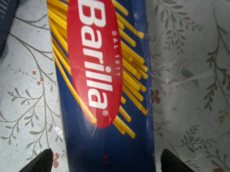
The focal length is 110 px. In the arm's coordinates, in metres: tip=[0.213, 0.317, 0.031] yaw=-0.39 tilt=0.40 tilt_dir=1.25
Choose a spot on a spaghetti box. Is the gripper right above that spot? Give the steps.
Spaghetti box: at (104, 98)
Going straight down, the gripper lands at: (105, 155)
Error right in the picture ≈ 0.000 m
Error up in the picture ≈ 0.048 m
Picture right, in the arm's axes = (cos(yaw), sin(yaw)) = (cos(-0.39), sin(-0.39)) = (0.925, -0.380)
Picture up, in the arm's axes = (-sin(yaw), cos(yaw)) = (0.380, 0.925)
Move = error right × picture right + error up × picture up = 0.000 × (0.925, -0.380) + 0.048 × (0.380, 0.925) = (0.018, 0.044) m
Target = tip + move = (0.213, 0.317) + (0.018, 0.044) = (0.231, 0.361) m
Distance to move = √(0.018² + 0.044²) = 0.048 m
Lined up (within 0.02 m)? 0.048 ≥ 0.02, so no
